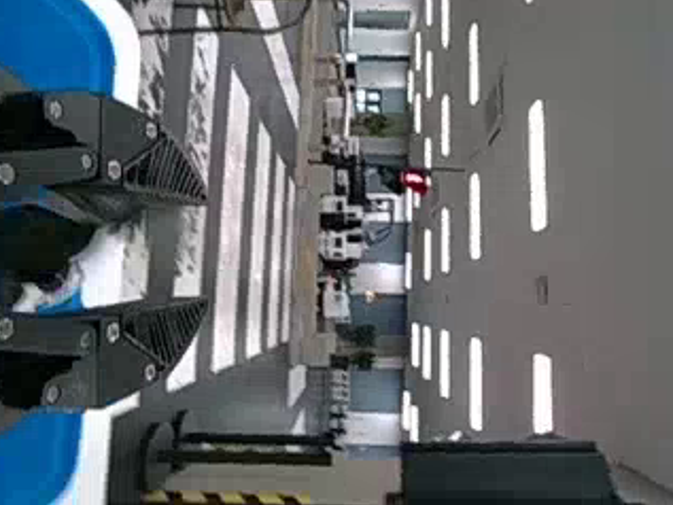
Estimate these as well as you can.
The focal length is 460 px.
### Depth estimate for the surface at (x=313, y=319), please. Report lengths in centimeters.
655.0 centimeters

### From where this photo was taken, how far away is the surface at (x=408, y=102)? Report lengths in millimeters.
10660 millimeters

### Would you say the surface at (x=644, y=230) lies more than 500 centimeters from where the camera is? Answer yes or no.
no

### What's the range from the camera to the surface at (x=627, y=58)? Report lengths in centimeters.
282.2 centimeters

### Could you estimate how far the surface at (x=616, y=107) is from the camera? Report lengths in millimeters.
2938 millimeters

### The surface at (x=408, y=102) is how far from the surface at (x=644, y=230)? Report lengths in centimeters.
870.8 centimeters

